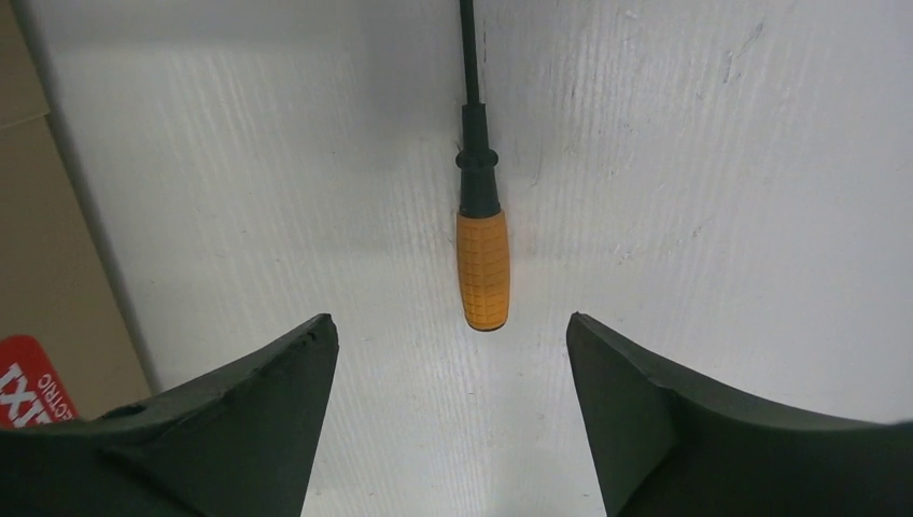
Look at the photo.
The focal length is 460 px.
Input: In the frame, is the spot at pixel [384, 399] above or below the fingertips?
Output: below
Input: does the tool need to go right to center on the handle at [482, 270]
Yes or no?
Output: yes
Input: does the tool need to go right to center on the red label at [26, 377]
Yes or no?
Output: no
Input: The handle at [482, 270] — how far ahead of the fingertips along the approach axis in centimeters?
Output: ~3.4 cm
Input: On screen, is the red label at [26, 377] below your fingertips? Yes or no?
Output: yes
